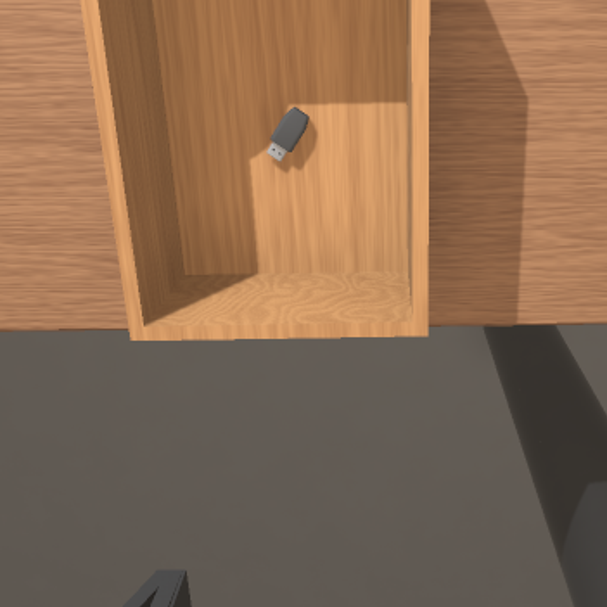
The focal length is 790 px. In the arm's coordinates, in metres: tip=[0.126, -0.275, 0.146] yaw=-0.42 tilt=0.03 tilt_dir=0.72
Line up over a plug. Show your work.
Plug: at (287, 134)
Going straight down, the gripper lands at: (413, 266)
Error right in the image ≈ -0.058 m
Error up in the image ≈ 0.047 m
Image right, in the arm's axes = (cos(yaw), sin(yaw)) = (cos(-0.42), sin(-0.42)) = (0.913, -0.408)
Image up, in the arm's axes = (-sin(yaw), cos(yaw)) = (0.408, 0.913)
Move = error right × image right + error up × image up = -0.058 × (0.913, -0.408) + 0.047 × (0.408, 0.913) = (-0.034, 0.067) m
Goal = tip + move = (0.126, -0.275) + (-0.034, 0.067) = (0.092, -0.208) m
Length of the move = √((-0.034)² + 0.067²) = 0.075 m
Already lined up (within 0.02 m)? 0.075 ≥ 0.02, so no
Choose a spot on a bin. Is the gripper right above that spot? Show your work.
Bin: at (217, 102)
Going straight down, the gripper lands at: (413, 266)
Error right in the image ≈ -0.093 m
Error up in the image ≈ 0.061 m
Image right, in the arm's axes = (cos(yaw), sin(yaw)) = (cos(-0.42), sin(-0.42)) = (0.913, -0.408)
Image up, in the arm's axes = (-sin(yaw), cos(yaw)) = (0.408, 0.913)
Move = error right × image right + error up × image up = -0.093 × (0.913, -0.408) + 0.061 × (0.408, 0.913) = (-0.060, 0.094) m
Goal = tip + move = (0.126, -0.275) + (-0.060, 0.094) = (0.066, -0.181) m
Length of the move = √((-0.060)² + 0.094²) = 0.112 m
Lined up (within 0.02 m)? 0.112 ≥ 0.02, so no
